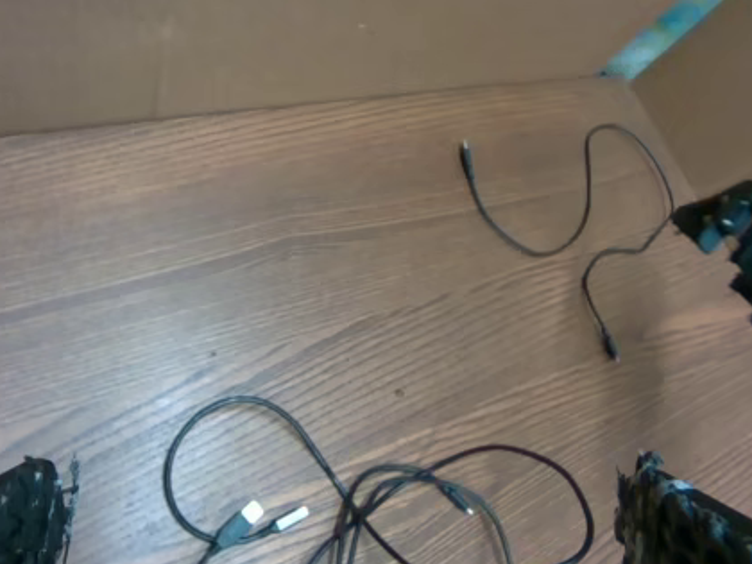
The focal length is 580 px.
| planar gripper move to the small plug at (235,529) | left by 9.1cm, down by 29.9cm |
